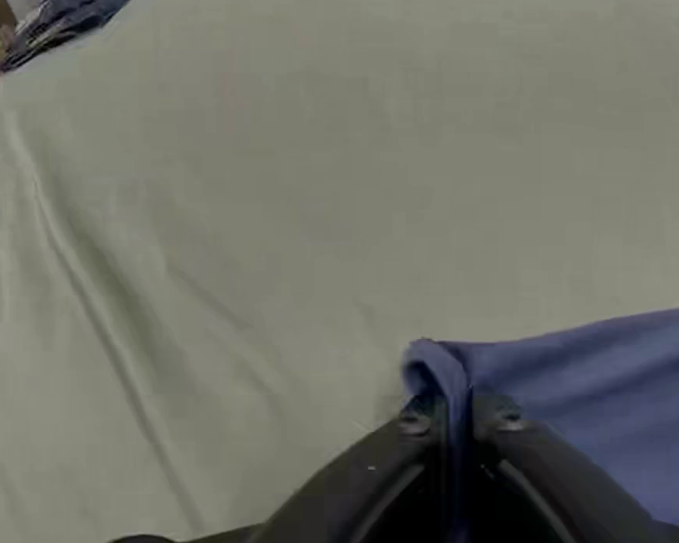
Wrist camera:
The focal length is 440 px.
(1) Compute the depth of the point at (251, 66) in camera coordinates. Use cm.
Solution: I'd say 35.6 centimeters.
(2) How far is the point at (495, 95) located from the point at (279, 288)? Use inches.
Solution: Straight line: 7.1 inches.
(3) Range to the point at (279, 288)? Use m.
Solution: Somewhere near 0.220 meters.
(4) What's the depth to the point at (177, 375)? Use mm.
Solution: Maybe 209 millimeters.
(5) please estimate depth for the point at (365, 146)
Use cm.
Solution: Approximately 25.9 centimeters.
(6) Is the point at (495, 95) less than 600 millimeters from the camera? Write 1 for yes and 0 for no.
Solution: 1
